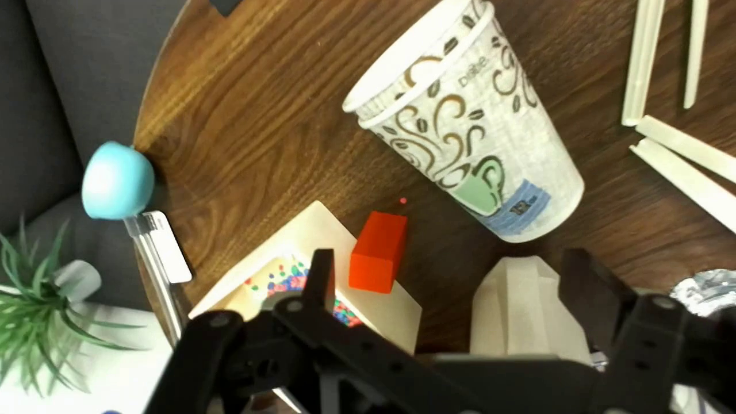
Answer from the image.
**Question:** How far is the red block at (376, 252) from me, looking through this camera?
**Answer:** 27.5 centimetres.

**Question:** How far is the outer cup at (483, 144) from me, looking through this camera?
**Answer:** 19.8 centimetres.

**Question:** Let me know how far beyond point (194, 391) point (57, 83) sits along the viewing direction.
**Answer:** 93.3 centimetres.

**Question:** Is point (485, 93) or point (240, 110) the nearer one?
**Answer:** Point (485, 93).

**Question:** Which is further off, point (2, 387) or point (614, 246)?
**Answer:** Point (2, 387).

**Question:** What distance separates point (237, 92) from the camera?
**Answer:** 30.4 centimetres.

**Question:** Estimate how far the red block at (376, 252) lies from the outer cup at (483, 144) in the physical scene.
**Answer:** 10.8 centimetres.

